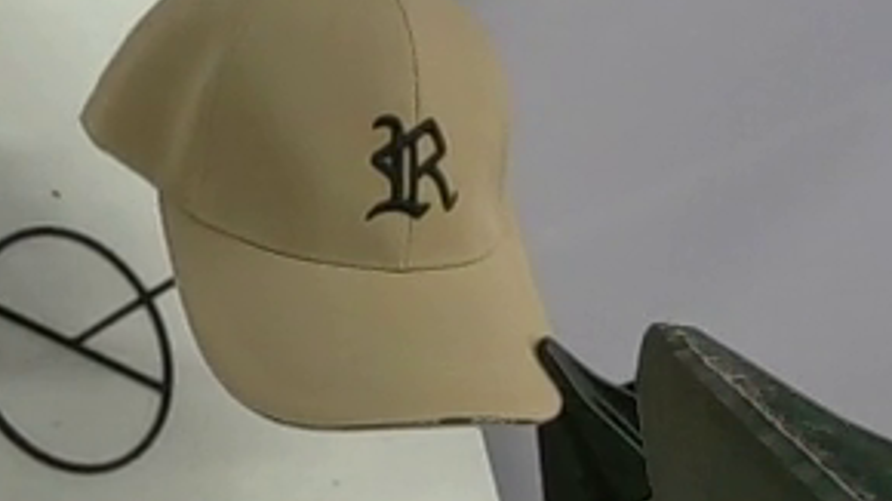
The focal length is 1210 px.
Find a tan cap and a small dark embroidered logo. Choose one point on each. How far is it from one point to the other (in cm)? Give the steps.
Tan cap: pixel (306, 96), depth ~ 48.5 cm
Small dark embroidered logo: pixel (410, 158), depth ~ 49.0 cm
Gap across the image ~ 4.9 cm
Depth gap = 49.0 - 48.5 = 0.5 cm
Distance = sqrt(gap across the image**2 + depth gap**2) = sqrt(4.9**2 + 0.5**2) = 4.9 cm
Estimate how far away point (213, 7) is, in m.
0.51
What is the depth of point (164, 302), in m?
0.75
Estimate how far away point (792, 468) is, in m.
0.10
